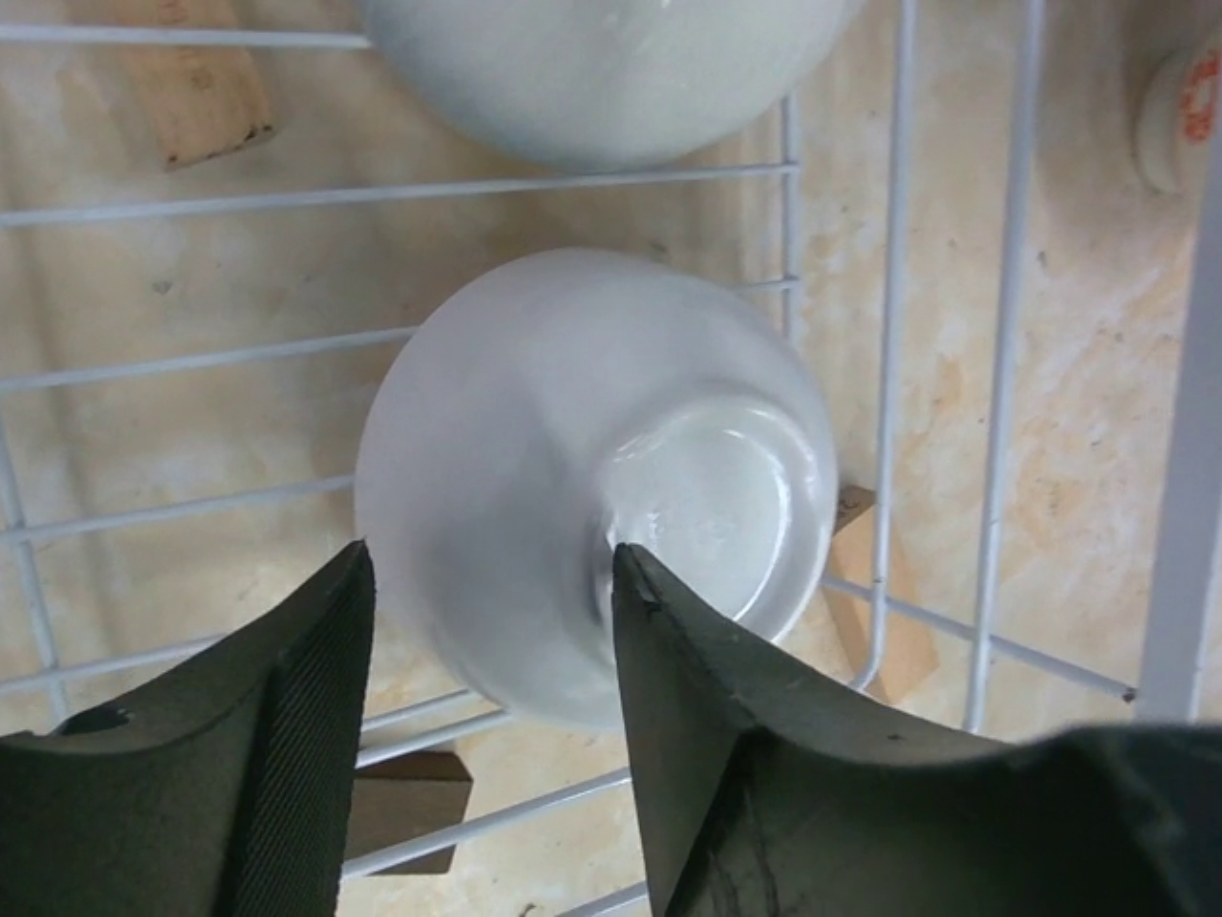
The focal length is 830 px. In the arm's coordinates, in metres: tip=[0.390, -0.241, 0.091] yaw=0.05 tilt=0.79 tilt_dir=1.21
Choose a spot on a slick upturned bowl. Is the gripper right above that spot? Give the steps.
Slick upturned bowl: pixel (512, 421)
Where the gripper would land: (494, 565)
Offset right in the image ~ 0.004 m
Offset up in the image ~ 0.026 m
Image right, in the arm's axes = (cos(yaw), sin(yaw)) = (cos(0.05), sin(0.05)) = (0.999, 0.050)
Image up, in the arm's axes = (-sin(yaw), cos(yaw)) = (-0.050, 0.999)
Move = offset right * image right + offset up * image up = 0.004 * (0.999, 0.050) + 0.026 * (-0.050, 0.999) = (0.003, 0.026) m
New position = tip + move = (0.390, -0.241) + (0.003, 0.026) = (0.393, -0.215) m
Length of the move = sqrt(0.003**2 + 0.026**2) = 0.026 m
Lined up (within 0.02 m)? 0.026 >= 0.02, so no
